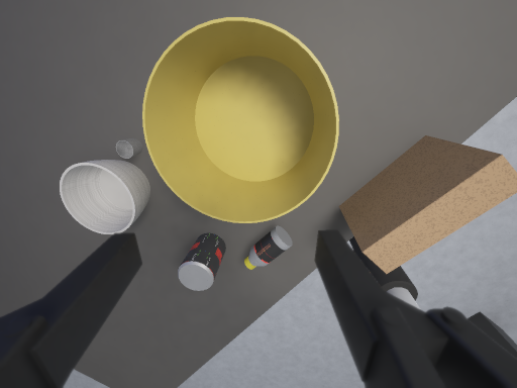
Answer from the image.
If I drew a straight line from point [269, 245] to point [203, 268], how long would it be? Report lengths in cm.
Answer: About 13.8 centimeters.
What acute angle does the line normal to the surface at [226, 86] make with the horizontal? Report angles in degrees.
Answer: About 90°.
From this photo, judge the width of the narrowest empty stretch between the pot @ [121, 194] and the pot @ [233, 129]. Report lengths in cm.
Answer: About 12.6 centimeters.
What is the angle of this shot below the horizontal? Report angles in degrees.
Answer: About 67°.
